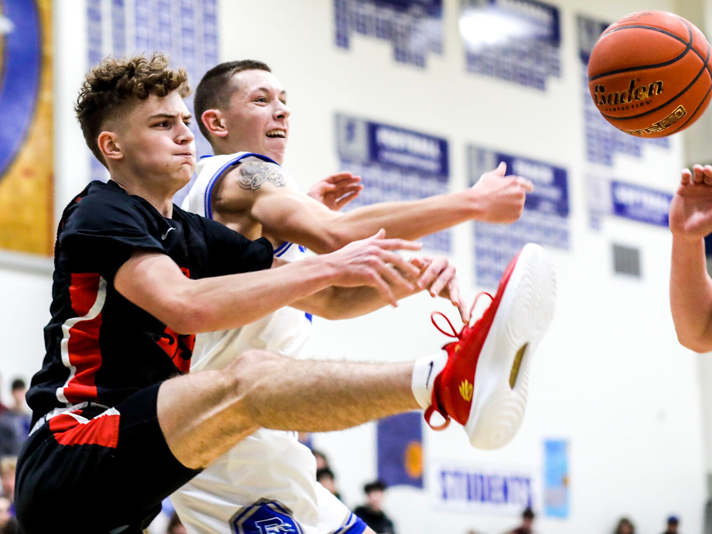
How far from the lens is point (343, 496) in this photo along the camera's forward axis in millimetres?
11759

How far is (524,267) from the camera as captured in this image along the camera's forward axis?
2.91 meters

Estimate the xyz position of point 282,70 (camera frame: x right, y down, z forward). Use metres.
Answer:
(-0.90, -2.41, 12.23)

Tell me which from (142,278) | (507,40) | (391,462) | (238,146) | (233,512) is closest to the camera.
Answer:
(142,278)

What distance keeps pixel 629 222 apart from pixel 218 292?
13.3 meters

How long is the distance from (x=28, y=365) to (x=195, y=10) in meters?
4.44

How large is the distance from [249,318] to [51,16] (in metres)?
8.01

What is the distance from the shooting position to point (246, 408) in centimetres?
303

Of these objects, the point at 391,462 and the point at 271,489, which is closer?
the point at 271,489

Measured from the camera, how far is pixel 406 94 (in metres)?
13.5

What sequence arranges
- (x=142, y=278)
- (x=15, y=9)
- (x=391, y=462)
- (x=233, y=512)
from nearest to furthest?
(x=142, y=278)
(x=233, y=512)
(x=15, y=9)
(x=391, y=462)

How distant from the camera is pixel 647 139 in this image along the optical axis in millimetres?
16596

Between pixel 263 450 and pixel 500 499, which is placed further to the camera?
pixel 500 499

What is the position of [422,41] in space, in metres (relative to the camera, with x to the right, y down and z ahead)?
(0.92, -3.12, 13.78)

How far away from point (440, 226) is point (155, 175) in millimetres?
1150

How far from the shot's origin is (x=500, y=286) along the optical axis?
116 inches

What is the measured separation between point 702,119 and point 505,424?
14475 mm

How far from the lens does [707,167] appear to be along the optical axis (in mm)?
3849

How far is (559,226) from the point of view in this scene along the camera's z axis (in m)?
14.7

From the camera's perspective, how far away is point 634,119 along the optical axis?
4.38 metres

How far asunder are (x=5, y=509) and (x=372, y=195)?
6096 mm

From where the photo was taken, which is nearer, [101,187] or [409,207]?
[101,187]

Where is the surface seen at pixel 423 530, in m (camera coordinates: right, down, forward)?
(0.84, 3.30, 12.47)
